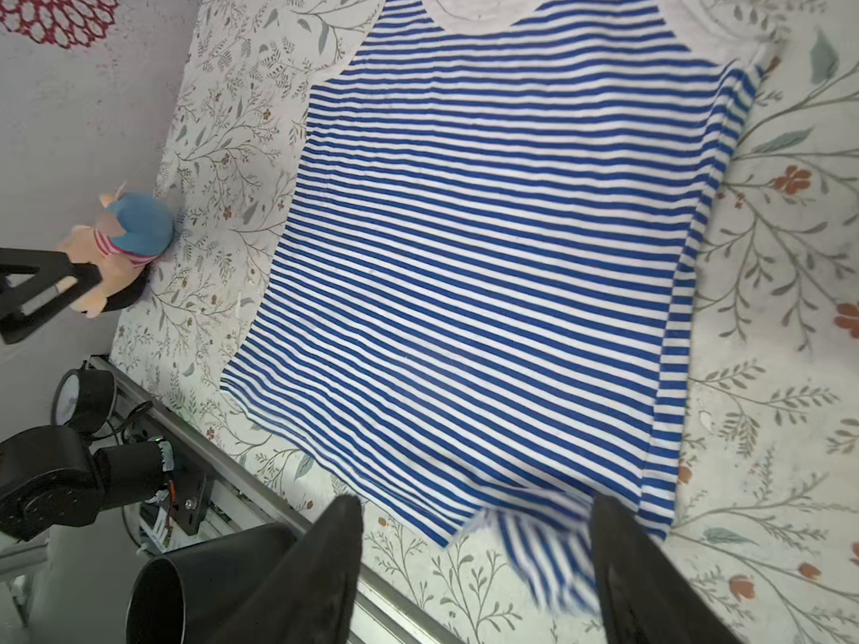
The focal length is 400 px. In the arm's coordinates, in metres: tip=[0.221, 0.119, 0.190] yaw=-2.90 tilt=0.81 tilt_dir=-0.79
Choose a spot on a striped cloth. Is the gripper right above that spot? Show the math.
Striped cloth: pixel (462, 352)
Going straight down, the gripper lands at: (614, 439)
Error right in the picture ≈ -0.111 m
Error up in the picture ≈ 0.054 m
Picture right, in the arm's axes = (cos(yaw), sin(yaw)) = (cos(-2.90), sin(-2.90)) = (-0.971, -0.239)
Picture up, in the arm's axes = (-sin(yaw), cos(yaw)) = (0.239, -0.971)
Move = error right × picture right + error up × picture up = -0.111 × (-0.971, -0.239) + 0.054 × (0.239, -0.971) = (0.121, -0.026) m
Target = tip + move = (0.221, 0.119) + (0.121, -0.026) = (0.342, 0.093) m
Distance to move = √(0.121² + (-0.026)²) = 0.124 m
Lined up (within 0.02 m)? 0.124 ≥ 0.02, so no
